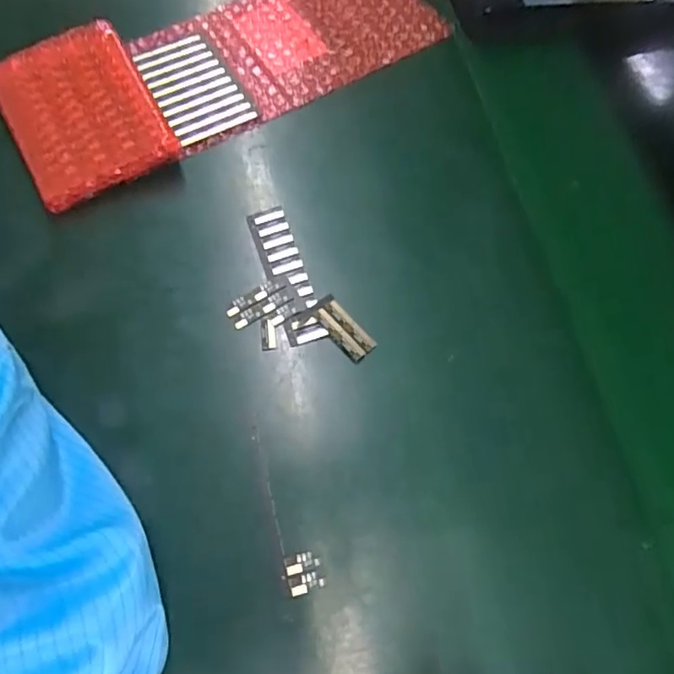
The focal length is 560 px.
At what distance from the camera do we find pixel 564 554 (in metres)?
0.31

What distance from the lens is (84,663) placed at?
224 mm

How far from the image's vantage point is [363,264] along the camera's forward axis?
358 millimetres

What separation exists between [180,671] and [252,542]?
6.6 centimetres

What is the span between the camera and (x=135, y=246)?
0.36 metres

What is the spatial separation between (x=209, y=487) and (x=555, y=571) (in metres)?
0.19

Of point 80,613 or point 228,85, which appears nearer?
point 80,613

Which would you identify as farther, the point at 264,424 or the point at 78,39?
the point at 78,39

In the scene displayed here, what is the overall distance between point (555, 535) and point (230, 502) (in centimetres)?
17.9

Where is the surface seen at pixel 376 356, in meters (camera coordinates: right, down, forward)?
(0.024, 0.012, 0.340)

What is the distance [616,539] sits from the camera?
1.015ft

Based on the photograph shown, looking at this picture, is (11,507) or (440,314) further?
(440,314)

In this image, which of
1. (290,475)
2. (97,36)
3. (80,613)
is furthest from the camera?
(97,36)

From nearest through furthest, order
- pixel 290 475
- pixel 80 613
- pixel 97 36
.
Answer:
pixel 80 613, pixel 290 475, pixel 97 36

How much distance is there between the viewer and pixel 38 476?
26.7cm

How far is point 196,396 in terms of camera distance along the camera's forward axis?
0.33 m

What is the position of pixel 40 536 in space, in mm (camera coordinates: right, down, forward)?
(-128, 87, 247)

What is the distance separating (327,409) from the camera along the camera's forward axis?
1.080 feet

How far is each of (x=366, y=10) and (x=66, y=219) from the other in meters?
0.29

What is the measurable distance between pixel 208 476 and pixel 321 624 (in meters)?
0.10

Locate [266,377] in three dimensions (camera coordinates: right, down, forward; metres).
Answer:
(-0.042, 0.024, 0.334)

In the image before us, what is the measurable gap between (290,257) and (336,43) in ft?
0.64

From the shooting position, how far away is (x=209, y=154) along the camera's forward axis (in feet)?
1.30
